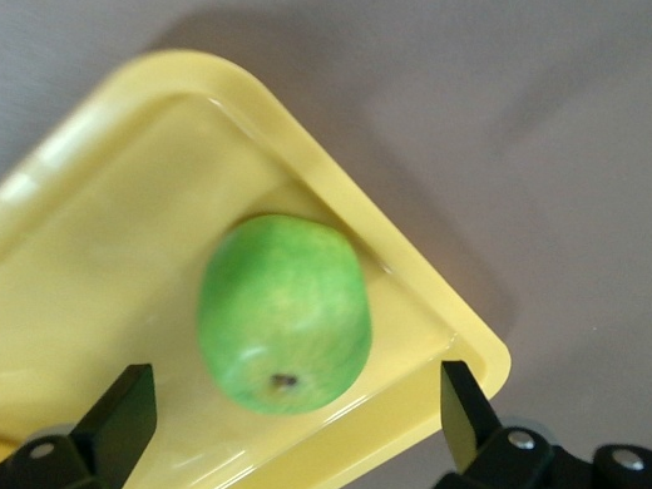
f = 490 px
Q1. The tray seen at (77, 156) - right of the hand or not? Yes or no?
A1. No.

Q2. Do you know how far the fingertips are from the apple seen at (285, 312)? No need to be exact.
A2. 28 mm.

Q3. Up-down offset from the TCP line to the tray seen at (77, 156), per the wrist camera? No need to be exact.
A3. Up: 72 mm.

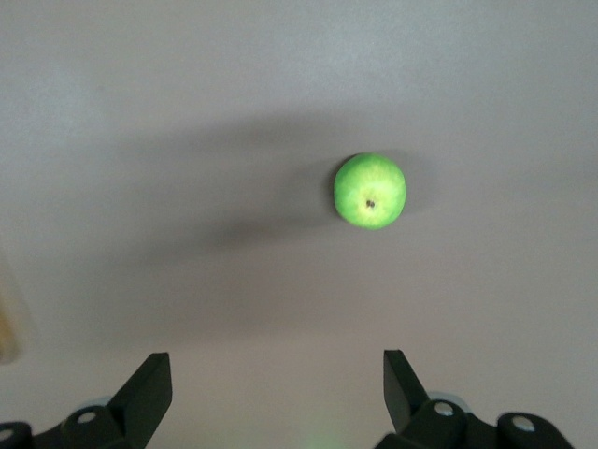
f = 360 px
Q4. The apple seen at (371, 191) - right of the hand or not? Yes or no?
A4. Yes.

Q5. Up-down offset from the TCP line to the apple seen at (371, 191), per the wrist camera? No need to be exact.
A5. Up: 71 mm.

